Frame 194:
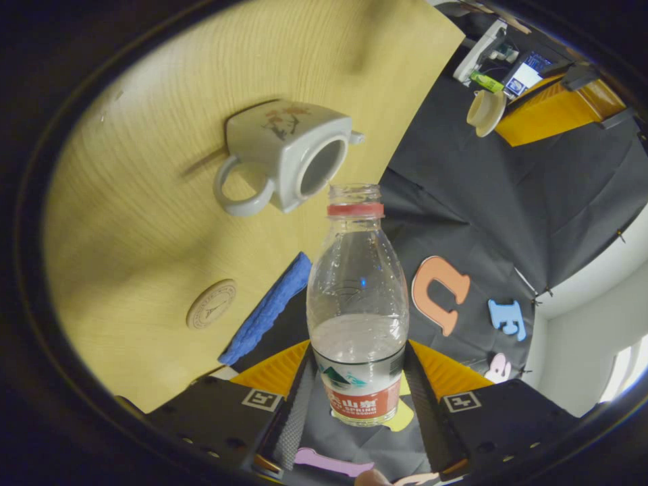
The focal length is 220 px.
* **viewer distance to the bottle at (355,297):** 10.0 cm.
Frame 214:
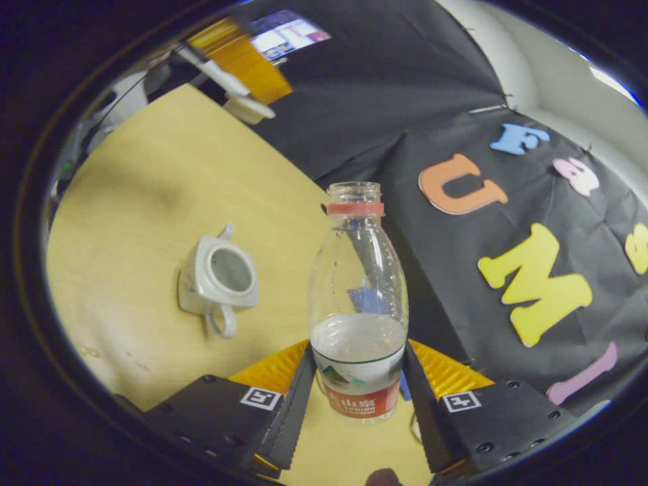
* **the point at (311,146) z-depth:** 94.2 cm.
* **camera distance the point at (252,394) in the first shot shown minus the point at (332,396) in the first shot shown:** -4.6 cm.
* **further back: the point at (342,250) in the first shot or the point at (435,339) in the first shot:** The point at (435,339) in the first shot.
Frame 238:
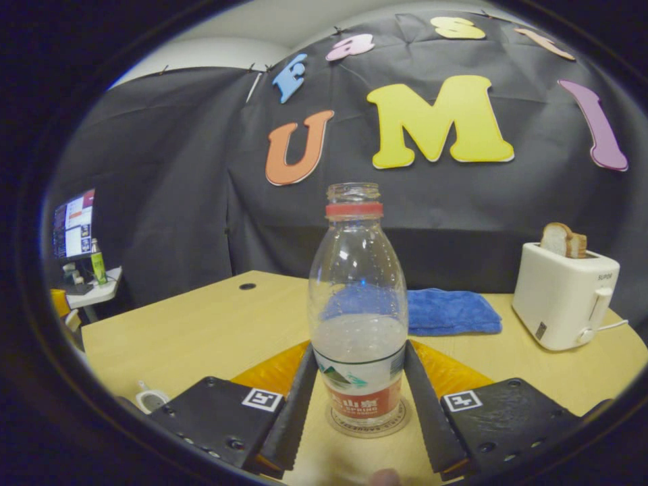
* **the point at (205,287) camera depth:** 64.1 cm.
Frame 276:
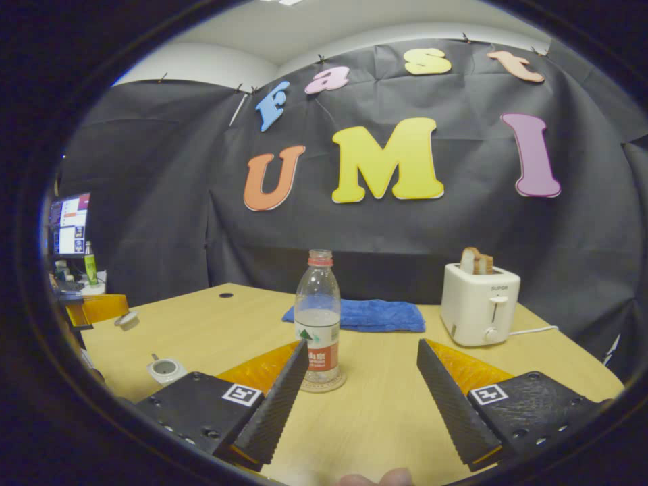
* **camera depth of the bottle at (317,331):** 25.9 cm.
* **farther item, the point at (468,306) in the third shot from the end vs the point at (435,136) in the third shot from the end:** The point at (435,136) in the third shot from the end.
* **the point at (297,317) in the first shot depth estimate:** 62.0 cm.
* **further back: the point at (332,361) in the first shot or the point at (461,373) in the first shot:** The point at (332,361) in the first shot.
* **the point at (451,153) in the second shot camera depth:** 82.4 cm.
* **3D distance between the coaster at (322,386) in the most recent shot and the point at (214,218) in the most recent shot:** 109.6 cm.
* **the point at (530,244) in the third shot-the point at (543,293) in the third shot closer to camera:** The point at (543,293) in the third shot.
